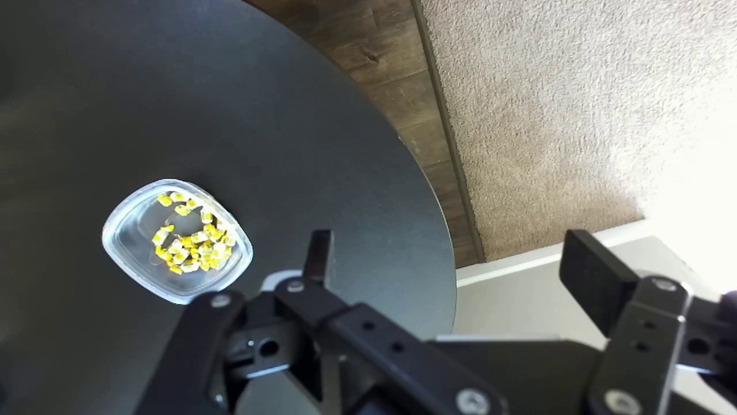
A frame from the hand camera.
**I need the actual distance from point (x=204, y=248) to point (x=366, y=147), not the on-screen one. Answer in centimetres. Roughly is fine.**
~28 centimetres.

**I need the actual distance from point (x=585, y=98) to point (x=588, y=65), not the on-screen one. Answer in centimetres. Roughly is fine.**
~10 centimetres.

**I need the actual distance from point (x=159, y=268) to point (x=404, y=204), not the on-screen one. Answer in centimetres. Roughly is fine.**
~38 centimetres.

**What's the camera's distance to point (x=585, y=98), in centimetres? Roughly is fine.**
~133 centimetres.

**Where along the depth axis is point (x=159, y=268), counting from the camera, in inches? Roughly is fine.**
~25 inches.

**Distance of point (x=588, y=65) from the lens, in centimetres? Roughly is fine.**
~128 centimetres.

